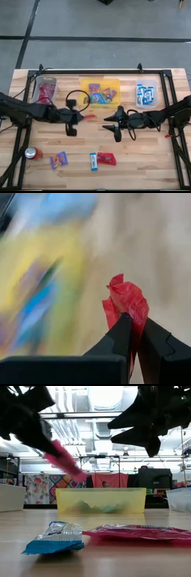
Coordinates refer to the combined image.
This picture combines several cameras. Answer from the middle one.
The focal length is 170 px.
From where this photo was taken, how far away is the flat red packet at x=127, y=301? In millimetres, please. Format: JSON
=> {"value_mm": 102}
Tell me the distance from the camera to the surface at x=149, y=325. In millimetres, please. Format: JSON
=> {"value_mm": 83}
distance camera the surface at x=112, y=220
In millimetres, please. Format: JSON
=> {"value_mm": 381}
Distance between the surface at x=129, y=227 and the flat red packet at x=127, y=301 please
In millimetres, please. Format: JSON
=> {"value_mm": 286}
